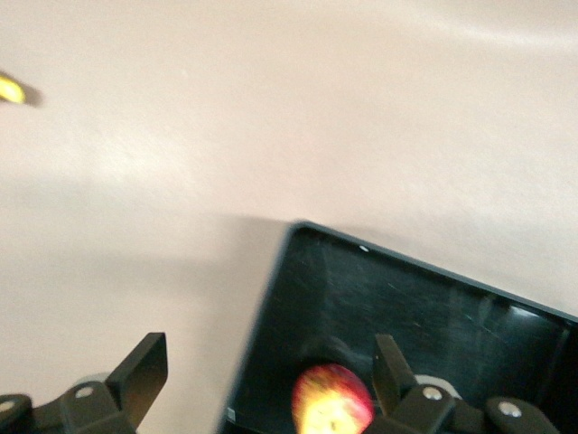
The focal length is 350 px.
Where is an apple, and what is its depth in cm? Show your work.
Location: (331, 402)
Endpoints: (292, 398), (370, 398)
Size in pixels = 370 - 292 = 78 px
True size ~ 7.0 cm
Depth = focal length * true size / size in pixels = 350 * 7.0 / 78 = 31.4 cm
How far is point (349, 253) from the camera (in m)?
0.35
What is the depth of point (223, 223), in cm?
34.8
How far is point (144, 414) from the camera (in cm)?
12.9
